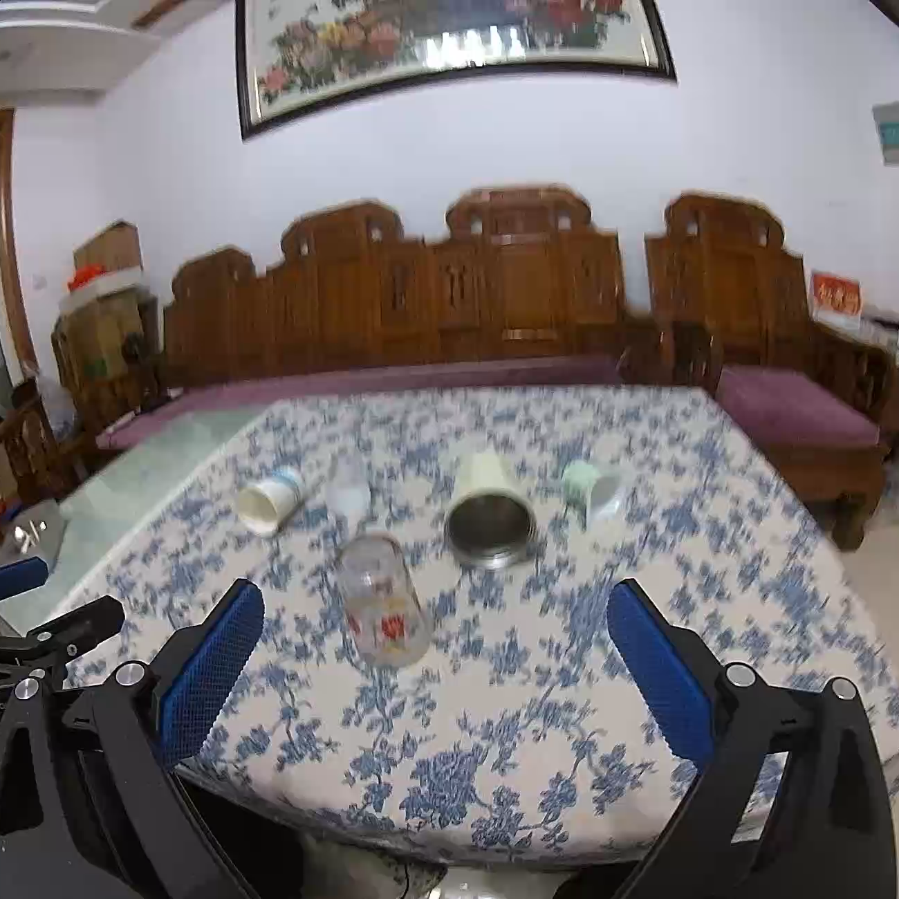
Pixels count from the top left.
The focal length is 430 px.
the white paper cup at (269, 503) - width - 6.5 cm
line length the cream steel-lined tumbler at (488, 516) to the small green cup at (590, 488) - 12.0 cm
